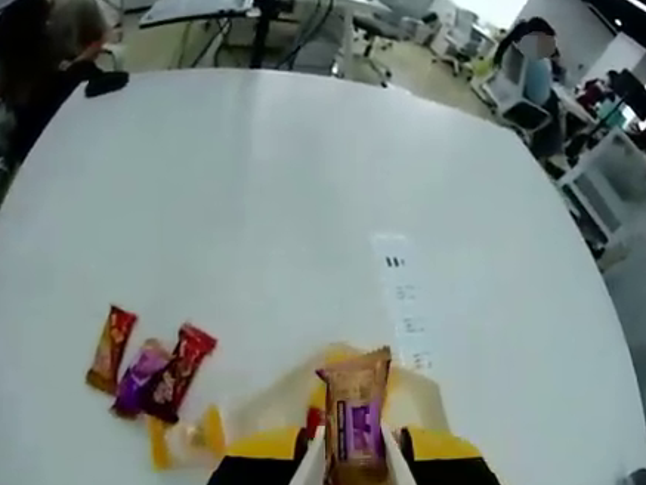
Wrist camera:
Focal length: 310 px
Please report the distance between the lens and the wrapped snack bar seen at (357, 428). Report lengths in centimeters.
Approximately 11.0 centimeters.
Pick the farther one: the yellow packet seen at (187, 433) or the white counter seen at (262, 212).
That's the white counter.
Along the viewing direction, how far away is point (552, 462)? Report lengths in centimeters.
It's about 25.9 centimeters away.
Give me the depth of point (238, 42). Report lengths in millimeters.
Close to 2386 millimeters.
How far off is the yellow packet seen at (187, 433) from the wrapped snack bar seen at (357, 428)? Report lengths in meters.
That's roughly 0.183 meters.
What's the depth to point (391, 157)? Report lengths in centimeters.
Close to 51.3 centimeters.
